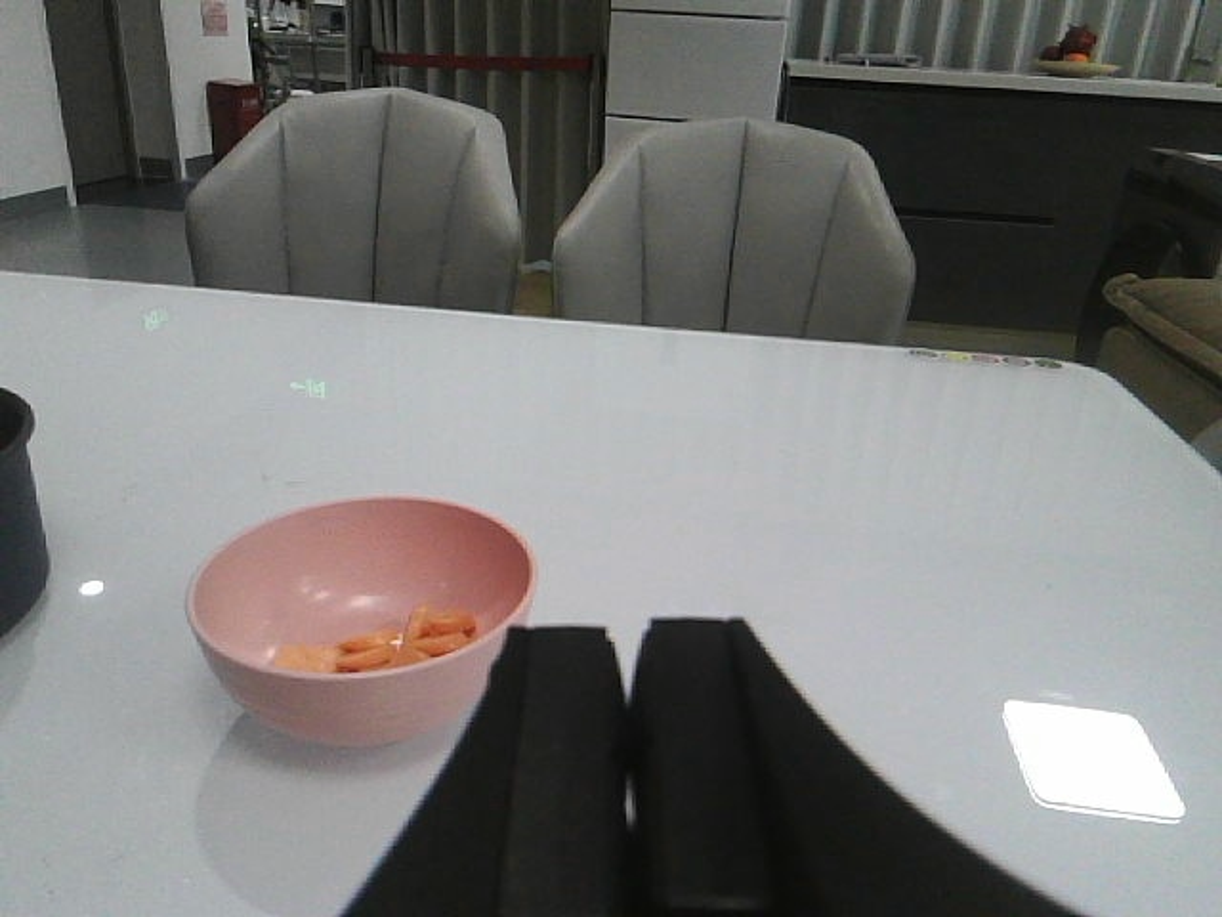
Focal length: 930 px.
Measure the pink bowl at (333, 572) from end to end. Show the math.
Real span ≈ 12.4 cm
Edges: (189, 620), (524, 620)
Span in pixels = 524 − 189 = 335 px
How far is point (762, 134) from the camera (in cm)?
132.3
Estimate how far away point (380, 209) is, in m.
1.397
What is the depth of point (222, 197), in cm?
130.6
